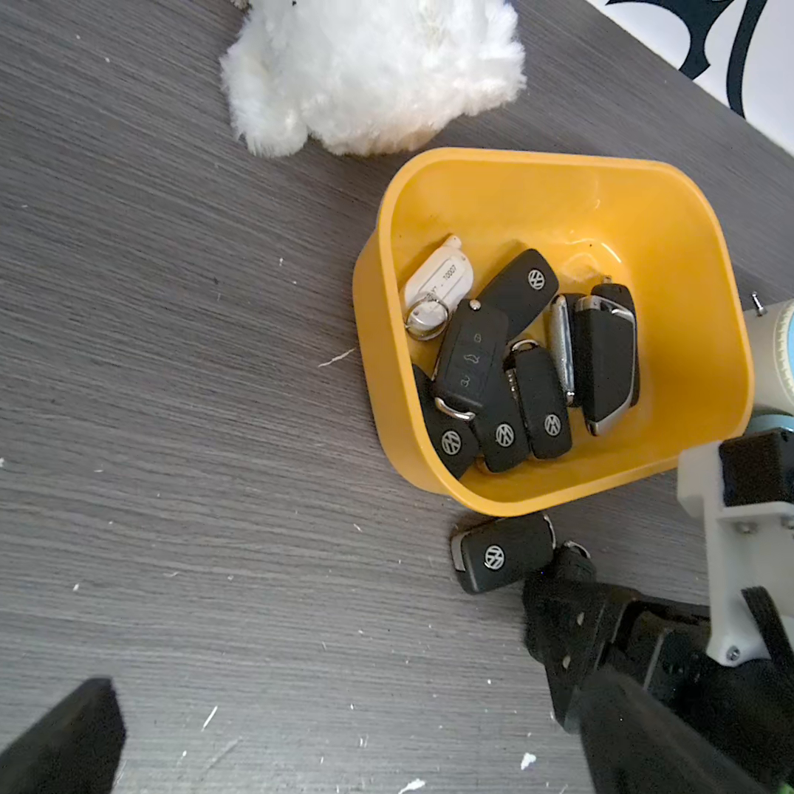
In the photo, the white plush rabbit appears, relative to the black flip key @ (523, 287), more to the left.
Along the image's vertical axis, the black flip key @ (523, 287) is displaced from the white plush rabbit in this direction: down.
The black car key @ (504, 549) is out of line with the gripper, and to fix that it must be moved in the image to the left.
Vertical direction in the photo, the white plush rabbit to the black car key @ (504, 549): down.
